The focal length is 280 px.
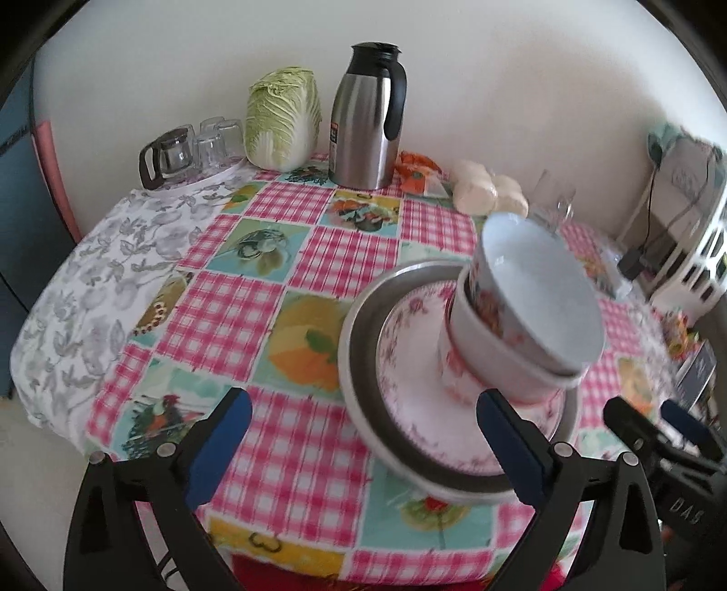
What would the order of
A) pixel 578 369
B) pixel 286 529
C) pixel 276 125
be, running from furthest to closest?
pixel 276 125 → pixel 286 529 → pixel 578 369

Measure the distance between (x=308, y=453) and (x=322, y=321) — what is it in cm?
13.8

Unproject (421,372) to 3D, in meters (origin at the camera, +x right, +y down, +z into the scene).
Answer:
(0.051, 0.051, 0.232)

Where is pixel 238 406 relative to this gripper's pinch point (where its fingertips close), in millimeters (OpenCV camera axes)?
(-47, 1, -36)

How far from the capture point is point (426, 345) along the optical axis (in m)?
0.249

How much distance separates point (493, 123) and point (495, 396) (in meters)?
0.650

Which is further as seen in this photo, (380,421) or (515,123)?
(515,123)

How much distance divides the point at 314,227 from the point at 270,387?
0.799ft

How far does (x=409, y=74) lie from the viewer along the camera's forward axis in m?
0.430

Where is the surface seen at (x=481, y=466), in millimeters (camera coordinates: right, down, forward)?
(86, 112, 167)

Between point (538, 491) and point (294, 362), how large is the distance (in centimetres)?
23.8

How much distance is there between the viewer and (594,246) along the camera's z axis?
49.3 cm

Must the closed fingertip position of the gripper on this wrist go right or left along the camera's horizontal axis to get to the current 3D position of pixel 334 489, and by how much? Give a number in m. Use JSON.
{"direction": "left", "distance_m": 0.022}

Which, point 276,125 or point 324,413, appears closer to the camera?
point 324,413

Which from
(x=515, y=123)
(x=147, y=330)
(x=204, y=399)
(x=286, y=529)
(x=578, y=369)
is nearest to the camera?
(x=578, y=369)

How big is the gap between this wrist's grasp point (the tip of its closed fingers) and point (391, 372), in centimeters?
9.3

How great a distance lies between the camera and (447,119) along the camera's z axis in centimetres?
49.8

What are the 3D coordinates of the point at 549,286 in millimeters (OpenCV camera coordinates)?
(142, -20, 177)

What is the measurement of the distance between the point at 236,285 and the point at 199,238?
13.0cm

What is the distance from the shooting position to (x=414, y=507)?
0.185 metres

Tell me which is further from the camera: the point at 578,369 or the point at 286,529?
the point at 286,529

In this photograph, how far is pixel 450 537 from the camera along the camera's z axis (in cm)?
16.8

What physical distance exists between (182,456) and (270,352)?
0.208 meters

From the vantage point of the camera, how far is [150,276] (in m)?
0.306

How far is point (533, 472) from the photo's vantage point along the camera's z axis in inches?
2.37

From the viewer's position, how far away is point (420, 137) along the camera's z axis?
54.5 cm

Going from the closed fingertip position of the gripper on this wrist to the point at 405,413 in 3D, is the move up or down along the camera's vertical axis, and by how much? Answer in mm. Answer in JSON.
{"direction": "down", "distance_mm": 42}
